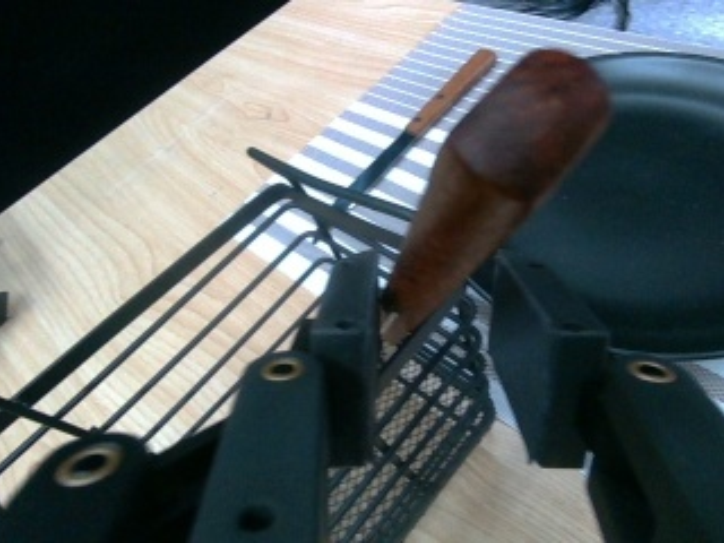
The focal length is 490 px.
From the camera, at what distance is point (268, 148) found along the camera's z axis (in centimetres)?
39.0

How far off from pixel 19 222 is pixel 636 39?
51.0cm

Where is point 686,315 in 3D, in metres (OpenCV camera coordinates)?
(0.143, 0.019, 0.208)

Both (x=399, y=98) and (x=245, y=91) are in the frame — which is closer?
(x=399, y=98)

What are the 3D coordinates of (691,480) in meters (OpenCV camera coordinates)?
(0.034, 0.022, 0.049)

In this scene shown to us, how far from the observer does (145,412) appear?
0.908 ft

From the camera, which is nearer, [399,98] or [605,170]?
[605,170]

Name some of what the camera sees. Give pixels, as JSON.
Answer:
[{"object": "wooden-handled utensil", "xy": [498, 170]}]

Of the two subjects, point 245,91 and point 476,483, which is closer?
point 476,483

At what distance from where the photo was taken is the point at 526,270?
91 mm

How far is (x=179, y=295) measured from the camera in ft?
1.059

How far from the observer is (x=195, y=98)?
1.529 feet

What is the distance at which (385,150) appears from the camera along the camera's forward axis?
1.125 ft

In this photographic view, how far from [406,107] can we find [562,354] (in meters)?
0.333

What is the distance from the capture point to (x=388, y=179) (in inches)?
13.04

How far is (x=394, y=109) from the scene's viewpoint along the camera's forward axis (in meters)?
0.376

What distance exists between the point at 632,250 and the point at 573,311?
19.6 centimetres

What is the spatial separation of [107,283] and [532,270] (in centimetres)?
33.1
